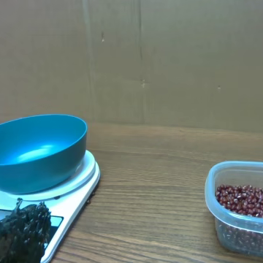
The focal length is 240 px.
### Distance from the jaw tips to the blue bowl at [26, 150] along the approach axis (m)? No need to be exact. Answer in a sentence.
The forward offset of the blue bowl at [26, 150] from the gripper's fingertips along the gripper's axis is 0.29 m.

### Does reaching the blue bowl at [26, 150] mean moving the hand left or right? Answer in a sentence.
Relative to the gripper, the blue bowl at [26, 150] is on the left.

